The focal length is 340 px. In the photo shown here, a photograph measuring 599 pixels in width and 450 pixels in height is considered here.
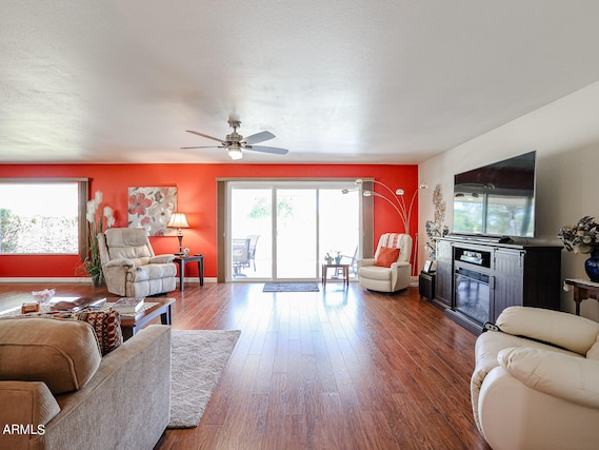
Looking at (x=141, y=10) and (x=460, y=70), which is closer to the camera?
(x=141, y=10)

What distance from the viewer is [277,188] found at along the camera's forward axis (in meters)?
6.29

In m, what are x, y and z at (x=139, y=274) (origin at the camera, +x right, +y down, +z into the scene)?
(-2.32, 0.72, 4.94)

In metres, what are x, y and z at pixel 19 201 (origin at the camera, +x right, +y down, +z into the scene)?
(-5.21, -0.43, 6.39)

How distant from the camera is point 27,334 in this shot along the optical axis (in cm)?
113

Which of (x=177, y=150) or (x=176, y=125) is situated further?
(x=177, y=150)

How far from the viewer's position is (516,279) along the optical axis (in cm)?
297

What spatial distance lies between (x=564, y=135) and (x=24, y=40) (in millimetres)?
4254

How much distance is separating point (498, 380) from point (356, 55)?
211 centimetres

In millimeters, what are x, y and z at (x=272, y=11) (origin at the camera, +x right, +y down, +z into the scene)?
(-149, -1173, 1854)

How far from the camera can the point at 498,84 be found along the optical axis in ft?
9.06

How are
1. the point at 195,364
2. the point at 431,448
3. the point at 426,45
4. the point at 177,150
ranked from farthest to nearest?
1. the point at 177,150
2. the point at 195,364
3. the point at 426,45
4. the point at 431,448

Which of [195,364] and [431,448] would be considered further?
[195,364]

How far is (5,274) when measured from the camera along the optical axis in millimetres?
6322

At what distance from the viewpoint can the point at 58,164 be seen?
20.7ft

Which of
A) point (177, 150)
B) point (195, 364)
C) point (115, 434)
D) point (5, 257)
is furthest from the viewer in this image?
point (5, 257)

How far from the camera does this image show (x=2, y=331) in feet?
3.74

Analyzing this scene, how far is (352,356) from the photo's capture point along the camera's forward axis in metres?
2.89

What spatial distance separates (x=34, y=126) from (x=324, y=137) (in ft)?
11.4

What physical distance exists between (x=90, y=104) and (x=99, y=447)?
3.08 metres

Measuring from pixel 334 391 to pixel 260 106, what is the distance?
2.55 metres

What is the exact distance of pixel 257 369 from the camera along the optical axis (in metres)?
2.68

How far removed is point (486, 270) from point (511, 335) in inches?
57.4
